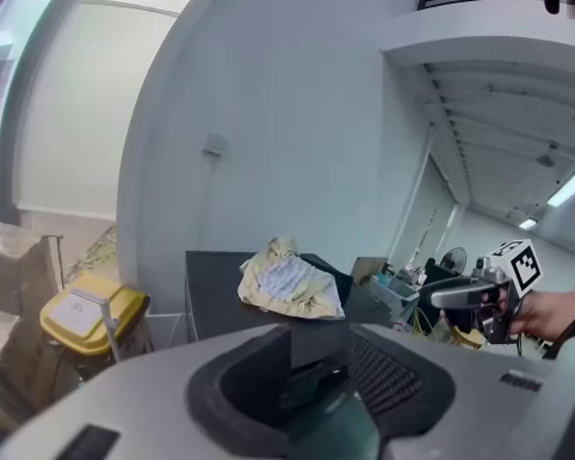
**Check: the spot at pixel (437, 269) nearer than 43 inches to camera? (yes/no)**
No

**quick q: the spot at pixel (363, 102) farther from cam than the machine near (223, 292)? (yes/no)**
Yes

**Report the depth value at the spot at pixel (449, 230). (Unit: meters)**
Depth: 3.777 meters.

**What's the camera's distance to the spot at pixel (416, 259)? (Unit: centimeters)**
Maybe 322.1 centimeters.

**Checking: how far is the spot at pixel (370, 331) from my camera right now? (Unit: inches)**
Approximately 3.3 inches.

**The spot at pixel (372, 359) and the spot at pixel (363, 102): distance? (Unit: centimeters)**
Roughly 143.8 centimeters in a straight line.

